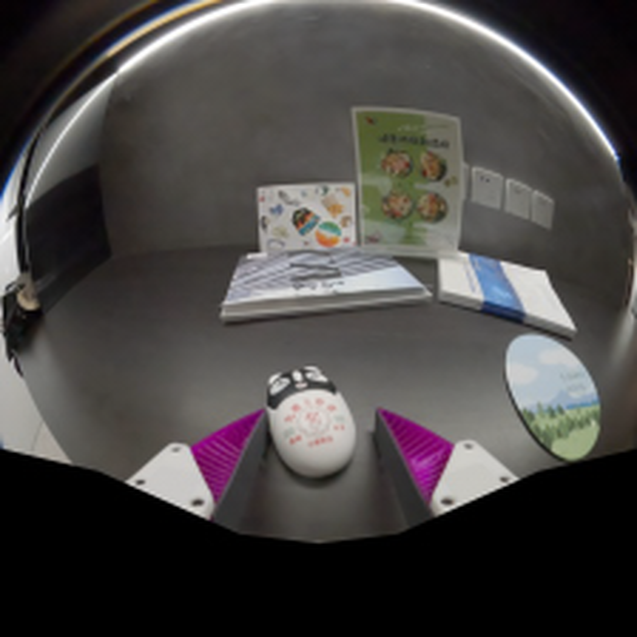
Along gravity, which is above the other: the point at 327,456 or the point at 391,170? The point at 391,170
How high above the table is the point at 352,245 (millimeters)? Around 17mm
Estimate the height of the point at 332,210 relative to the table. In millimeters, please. Around 94mm
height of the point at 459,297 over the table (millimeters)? Around 16mm
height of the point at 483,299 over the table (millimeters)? Around 21mm
